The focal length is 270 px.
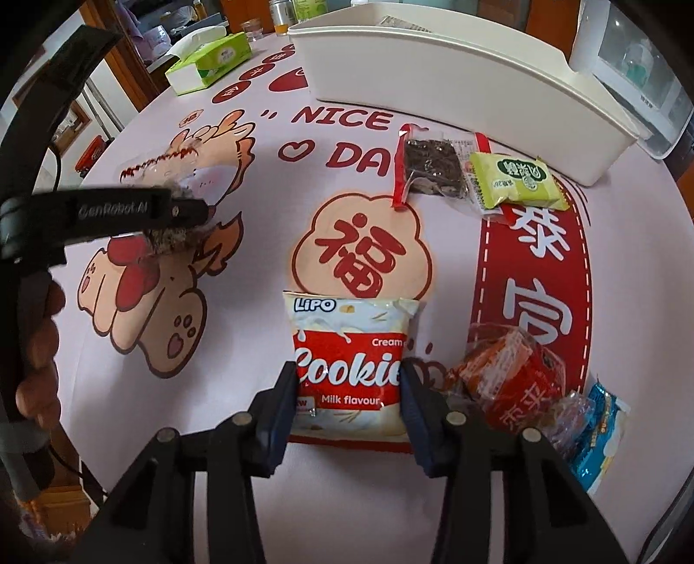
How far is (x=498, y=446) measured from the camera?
62 millimetres

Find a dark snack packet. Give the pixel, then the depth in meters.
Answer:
(431, 167), 0.149 meters

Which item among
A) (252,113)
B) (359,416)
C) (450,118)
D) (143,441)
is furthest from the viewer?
(252,113)

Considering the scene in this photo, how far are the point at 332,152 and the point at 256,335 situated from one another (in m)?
0.145

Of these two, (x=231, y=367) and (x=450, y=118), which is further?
(x=450, y=118)

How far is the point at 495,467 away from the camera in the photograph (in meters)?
0.060

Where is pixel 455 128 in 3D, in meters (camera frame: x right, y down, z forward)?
(0.095, -0.149, 0.184)

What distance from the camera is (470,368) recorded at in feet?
0.358

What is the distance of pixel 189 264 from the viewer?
0.531 ft

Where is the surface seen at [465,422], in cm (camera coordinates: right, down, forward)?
(3.6, 3.8, 6.9)

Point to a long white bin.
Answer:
(456, 73)

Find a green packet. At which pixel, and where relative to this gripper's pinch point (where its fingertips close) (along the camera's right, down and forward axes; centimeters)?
[515, 182], offset (11.2, -11.5, 1.1)

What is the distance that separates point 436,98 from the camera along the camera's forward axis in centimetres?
16.2

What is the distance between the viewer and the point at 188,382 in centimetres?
13.4

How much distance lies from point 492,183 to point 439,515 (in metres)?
0.202

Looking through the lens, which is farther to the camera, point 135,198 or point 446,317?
point 446,317

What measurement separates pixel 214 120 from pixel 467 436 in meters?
0.354

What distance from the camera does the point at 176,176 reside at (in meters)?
0.142

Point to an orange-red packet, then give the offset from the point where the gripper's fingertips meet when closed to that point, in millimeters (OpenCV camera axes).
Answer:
[512, 382], offset (69, -1, -37)

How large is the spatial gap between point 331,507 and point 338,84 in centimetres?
31.4

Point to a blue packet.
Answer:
[603, 434]

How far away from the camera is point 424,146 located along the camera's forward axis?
0.502ft
